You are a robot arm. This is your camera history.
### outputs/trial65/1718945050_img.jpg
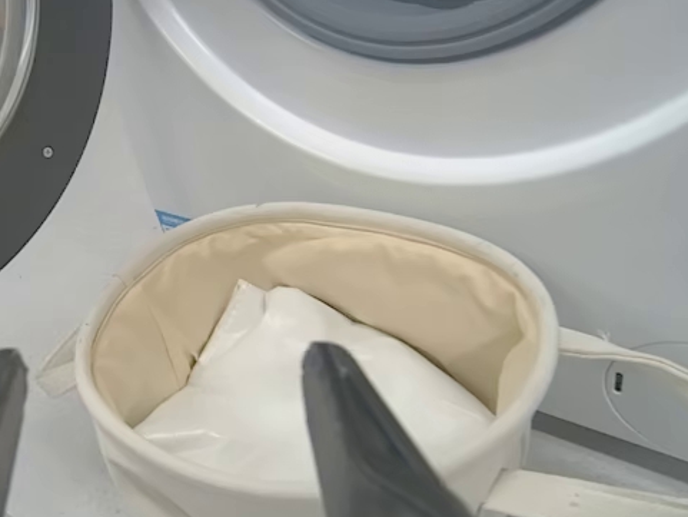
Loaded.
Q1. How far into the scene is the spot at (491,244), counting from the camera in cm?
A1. It's roughly 48.0 cm from the lens.

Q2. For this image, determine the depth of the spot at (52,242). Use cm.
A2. Maybe 99.1 cm.

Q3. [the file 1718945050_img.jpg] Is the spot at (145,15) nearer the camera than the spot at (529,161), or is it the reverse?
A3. The spot at (529,161) is closest.

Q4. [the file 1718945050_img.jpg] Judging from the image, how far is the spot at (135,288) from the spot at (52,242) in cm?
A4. Roughly 54.7 cm in a straight line.

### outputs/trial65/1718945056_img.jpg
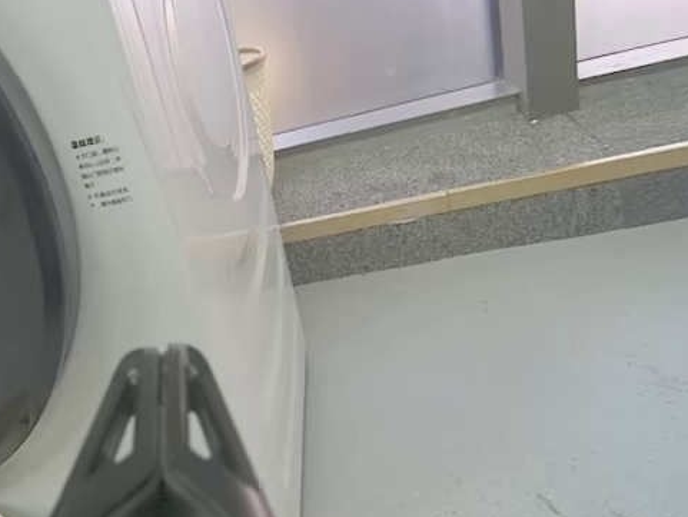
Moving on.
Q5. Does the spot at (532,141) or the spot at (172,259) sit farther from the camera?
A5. The spot at (532,141).

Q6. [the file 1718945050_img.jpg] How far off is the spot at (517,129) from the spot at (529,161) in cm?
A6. Just about 2.1 cm.

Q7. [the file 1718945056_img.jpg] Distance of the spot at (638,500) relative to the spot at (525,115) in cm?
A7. 80.3 cm or so.

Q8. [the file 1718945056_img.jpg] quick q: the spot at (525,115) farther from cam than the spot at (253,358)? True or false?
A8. True

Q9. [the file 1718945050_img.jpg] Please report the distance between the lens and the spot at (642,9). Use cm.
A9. It's about 39.2 cm away.

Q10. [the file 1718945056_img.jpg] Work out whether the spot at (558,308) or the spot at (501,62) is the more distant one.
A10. The spot at (501,62), I'd say.

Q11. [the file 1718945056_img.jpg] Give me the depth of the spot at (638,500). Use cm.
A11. The spot at (638,500) sits about 73.9 cm away.

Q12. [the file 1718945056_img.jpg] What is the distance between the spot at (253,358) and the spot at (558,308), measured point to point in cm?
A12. They're about 55.3 cm apart.

